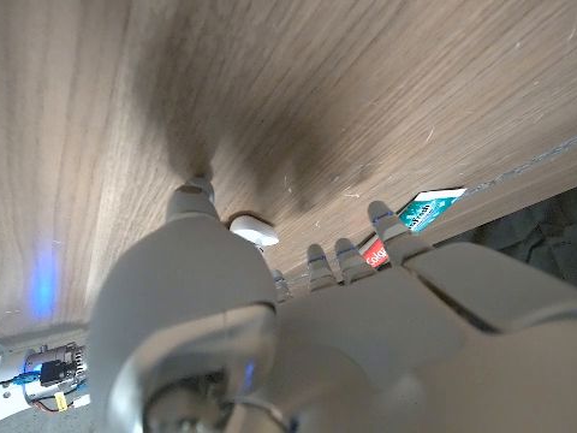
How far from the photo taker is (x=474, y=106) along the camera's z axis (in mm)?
160

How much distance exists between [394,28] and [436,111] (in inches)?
2.66

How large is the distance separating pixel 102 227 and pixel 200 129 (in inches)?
3.77

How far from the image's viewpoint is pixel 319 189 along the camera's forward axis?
19.3 cm

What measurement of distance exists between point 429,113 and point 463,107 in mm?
21

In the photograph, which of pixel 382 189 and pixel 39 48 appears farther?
pixel 382 189

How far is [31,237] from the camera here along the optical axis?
0.466ft

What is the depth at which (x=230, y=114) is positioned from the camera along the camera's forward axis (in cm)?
11.1

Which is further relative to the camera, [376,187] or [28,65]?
[376,187]

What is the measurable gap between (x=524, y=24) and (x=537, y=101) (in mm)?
78

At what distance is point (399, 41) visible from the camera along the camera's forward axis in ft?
0.347

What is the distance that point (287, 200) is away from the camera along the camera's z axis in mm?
194

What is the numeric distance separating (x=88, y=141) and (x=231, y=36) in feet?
0.221

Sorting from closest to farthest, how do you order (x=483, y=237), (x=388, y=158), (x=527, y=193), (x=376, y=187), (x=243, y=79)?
(x=243, y=79), (x=388, y=158), (x=376, y=187), (x=527, y=193), (x=483, y=237)

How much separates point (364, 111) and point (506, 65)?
6.9cm

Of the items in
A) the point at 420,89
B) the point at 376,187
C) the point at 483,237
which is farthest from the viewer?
the point at 483,237

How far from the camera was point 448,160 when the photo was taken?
0.702 feet

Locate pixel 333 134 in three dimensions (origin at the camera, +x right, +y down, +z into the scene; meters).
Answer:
(0.023, -0.039, 0.143)

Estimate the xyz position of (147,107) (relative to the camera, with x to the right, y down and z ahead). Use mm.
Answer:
(-52, -37, 96)

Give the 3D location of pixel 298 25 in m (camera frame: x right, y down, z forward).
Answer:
(0.003, -0.056, 0.088)

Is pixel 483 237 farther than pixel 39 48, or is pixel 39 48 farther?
pixel 483 237

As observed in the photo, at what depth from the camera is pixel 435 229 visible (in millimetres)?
420

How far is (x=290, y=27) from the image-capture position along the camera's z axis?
0.288ft
